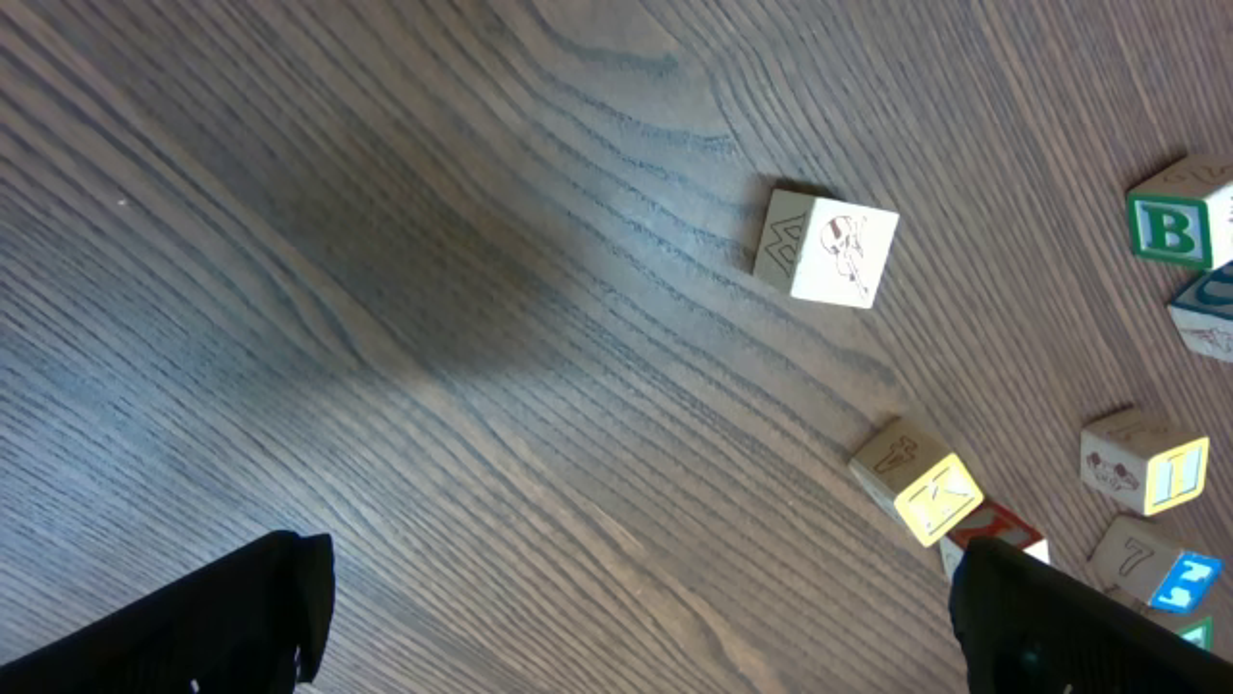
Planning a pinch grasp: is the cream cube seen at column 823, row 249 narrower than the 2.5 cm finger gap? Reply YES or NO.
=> NO
